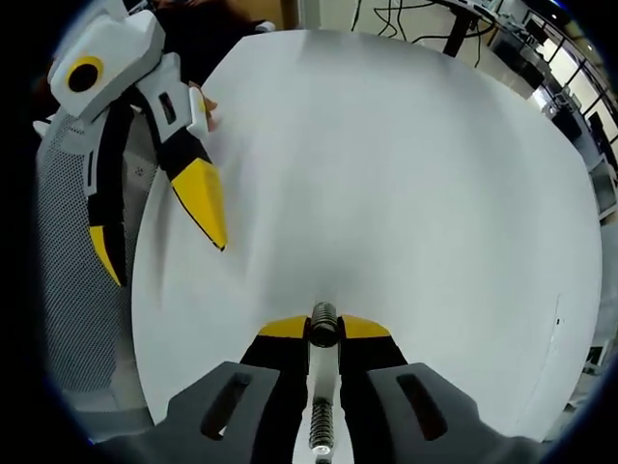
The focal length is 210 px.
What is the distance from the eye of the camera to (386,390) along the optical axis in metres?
0.043

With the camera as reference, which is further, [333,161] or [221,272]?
[333,161]

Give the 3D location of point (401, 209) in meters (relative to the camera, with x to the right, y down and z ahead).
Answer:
(0.068, -0.015, 0.156)

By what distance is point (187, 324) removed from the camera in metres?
0.137

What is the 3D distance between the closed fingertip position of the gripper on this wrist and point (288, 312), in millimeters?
28

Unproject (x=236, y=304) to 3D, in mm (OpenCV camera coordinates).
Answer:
(-62, 59, 141)

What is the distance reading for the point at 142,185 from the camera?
6.93 inches

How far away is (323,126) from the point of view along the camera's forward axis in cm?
17.8

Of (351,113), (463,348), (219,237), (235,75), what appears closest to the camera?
(219,237)

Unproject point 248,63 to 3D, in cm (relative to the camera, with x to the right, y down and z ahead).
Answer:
(-10.0, -24.2, 21.6)

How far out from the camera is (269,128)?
17.9 cm

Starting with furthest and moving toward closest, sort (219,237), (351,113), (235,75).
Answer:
(235,75), (351,113), (219,237)

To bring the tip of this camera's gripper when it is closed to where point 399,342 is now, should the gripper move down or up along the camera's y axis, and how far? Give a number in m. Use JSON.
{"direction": "down", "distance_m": 0.026}

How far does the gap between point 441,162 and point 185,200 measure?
0.209 metres

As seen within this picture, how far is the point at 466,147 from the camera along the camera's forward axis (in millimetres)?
172

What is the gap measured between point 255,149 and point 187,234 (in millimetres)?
99

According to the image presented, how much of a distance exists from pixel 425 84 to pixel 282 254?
0.912 feet

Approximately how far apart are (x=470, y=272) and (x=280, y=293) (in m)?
0.162

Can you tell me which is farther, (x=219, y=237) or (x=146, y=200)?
(x=146, y=200)

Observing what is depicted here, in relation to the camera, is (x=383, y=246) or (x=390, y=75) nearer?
(x=383, y=246)

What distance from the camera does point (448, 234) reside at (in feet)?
0.491

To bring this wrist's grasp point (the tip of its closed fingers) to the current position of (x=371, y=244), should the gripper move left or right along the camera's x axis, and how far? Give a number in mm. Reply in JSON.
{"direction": "right", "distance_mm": 37}

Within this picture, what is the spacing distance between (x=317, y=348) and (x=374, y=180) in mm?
139

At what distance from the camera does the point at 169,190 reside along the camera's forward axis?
0.551 ft

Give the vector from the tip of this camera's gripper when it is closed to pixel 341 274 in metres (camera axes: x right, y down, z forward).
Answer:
(0.014, -0.029, 0.020)

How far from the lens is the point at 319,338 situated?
0.095 m
